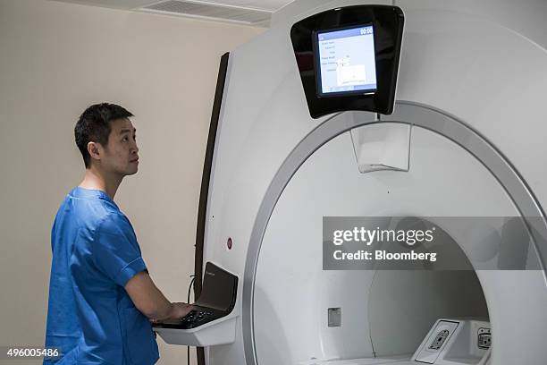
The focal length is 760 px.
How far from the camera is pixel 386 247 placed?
186 centimetres

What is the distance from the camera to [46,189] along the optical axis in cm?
372

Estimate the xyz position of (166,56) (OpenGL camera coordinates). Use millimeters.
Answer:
(-575, 676, -4086)

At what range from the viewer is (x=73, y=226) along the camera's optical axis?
204 cm

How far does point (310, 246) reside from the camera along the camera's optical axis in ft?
6.32

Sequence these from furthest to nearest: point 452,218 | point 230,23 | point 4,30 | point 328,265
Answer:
point 230,23 → point 4,30 → point 328,265 → point 452,218

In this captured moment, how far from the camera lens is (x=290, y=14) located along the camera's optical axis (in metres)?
2.02

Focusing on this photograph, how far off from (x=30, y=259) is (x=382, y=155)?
2.46 metres

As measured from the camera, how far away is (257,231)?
6.69 ft

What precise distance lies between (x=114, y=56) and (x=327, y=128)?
2331 mm

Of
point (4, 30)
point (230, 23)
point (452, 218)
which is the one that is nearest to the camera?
point (452, 218)

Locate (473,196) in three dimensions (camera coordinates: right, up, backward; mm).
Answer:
(404, -28, -1532)

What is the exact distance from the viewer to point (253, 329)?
205 centimetres

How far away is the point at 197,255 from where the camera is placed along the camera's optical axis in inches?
90.2

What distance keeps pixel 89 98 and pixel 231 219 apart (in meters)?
1.97

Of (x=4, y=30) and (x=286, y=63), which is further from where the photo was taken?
(x=4, y=30)

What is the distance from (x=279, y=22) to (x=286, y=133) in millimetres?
313

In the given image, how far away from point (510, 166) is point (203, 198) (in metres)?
1.04

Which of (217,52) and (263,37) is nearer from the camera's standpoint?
(263,37)

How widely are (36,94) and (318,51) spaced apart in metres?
2.30

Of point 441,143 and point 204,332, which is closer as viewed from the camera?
point 441,143

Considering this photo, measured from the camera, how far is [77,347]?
79.9 inches

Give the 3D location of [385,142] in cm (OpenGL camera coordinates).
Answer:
(25, 9, -171)
